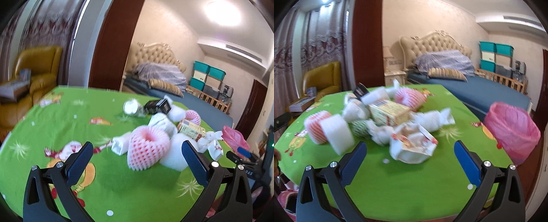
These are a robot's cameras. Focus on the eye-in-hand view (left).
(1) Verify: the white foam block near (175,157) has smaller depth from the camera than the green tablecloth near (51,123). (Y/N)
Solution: Y
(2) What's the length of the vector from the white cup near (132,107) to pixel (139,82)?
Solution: 149.2 centimeters
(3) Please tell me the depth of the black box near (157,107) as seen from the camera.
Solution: 31.2 centimeters
